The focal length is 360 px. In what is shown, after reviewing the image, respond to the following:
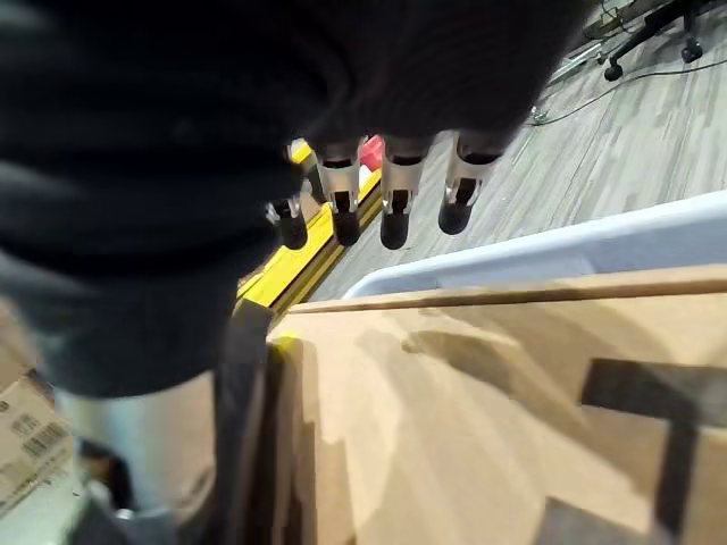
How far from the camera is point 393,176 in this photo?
15.3 cm

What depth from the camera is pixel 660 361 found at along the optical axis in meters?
0.111

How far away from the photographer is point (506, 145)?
11.1 cm

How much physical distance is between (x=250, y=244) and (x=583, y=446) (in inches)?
4.45

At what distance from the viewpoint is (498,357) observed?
0.151 m

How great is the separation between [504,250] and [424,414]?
0.624 feet

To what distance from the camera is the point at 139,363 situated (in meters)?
0.065

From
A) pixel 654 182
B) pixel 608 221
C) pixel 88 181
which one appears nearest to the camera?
pixel 88 181

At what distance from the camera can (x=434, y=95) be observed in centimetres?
8.0

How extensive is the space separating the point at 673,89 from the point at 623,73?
1.163ft

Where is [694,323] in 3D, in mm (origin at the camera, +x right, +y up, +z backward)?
(110, -10, -113)

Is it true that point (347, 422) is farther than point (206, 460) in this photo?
Yes

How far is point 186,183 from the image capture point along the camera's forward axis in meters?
0.053

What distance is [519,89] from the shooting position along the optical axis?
0.267 ft

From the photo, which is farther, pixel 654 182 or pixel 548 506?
pixel 654 182

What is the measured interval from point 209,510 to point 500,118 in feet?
0.479

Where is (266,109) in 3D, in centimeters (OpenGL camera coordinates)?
(-1.3, 2.9, -5.7)

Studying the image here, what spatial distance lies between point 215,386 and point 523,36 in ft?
0.339

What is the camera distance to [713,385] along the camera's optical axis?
9.9 cm

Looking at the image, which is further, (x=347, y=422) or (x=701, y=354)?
(x=347, y=422)

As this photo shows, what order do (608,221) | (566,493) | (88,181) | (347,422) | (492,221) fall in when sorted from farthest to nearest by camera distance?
(492,221)
(608,221)
(347,422)
(566,493)
(88,181)

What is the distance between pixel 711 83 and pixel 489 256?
135.9 cm

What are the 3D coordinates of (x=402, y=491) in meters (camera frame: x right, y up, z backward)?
(0.021, -0.076, -0.135)
